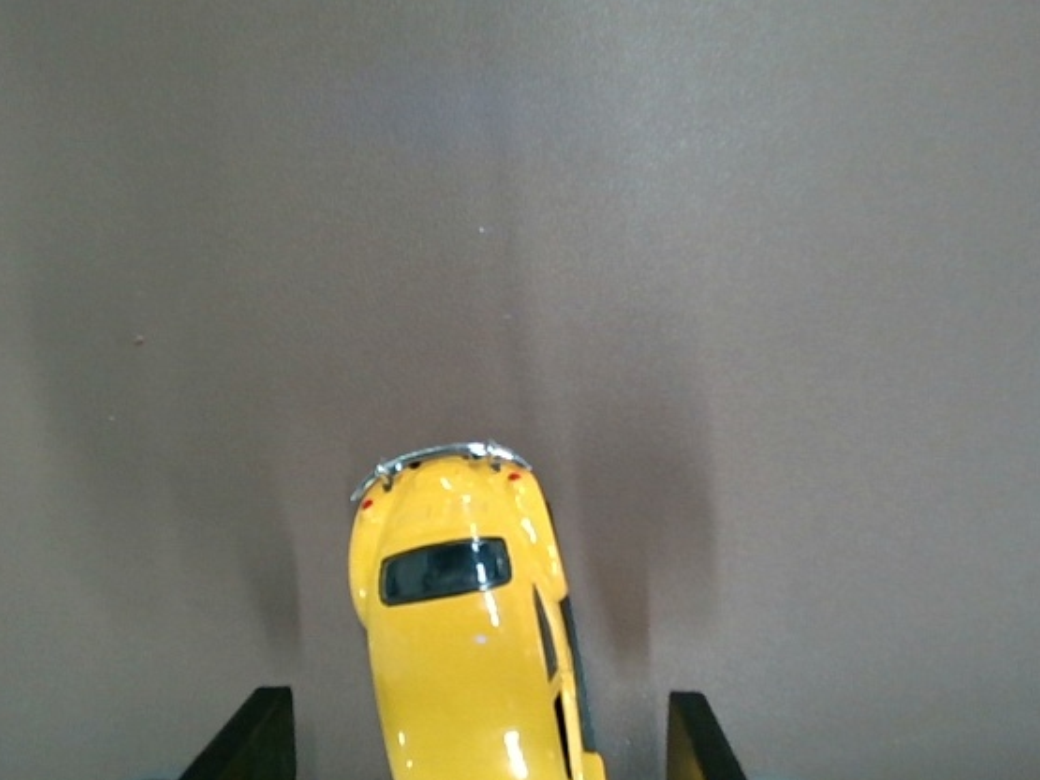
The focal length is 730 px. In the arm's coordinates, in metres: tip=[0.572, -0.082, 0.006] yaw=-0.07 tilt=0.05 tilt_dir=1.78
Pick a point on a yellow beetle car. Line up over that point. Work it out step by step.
Yellow beetle car: at (452, 561)
Where the gripper would land: (487, 715)
Offset right in the image ≈ -0.006 m
Offset up in the image ≈ 0.038 m
Image right, in the arm's axes = (cos(yaw), sin(yaw)) = (cos(-0.07), sin(-0.07)) = (0.998, -0.070)
Image up, in the arm's axes = (-sin(yaw), cos(yaw)) = (0.070, 0.998)
Move = offset right * image right + offset up * image up = -0.006 * (0.998, -0.070) + 0.038 * (0.070, 0.998) = (-0.003, 0.038) m
New position = tip + move = (0.572, -0.082) + (-0.003, 0.038) = (0.569, -0.044) m
Distance to move = sqrt((-0.003)^2 + 0.038^2) = 0.038 m
Lined up before moving (within 0.02 m)? 0.038 >= 0.02, so no
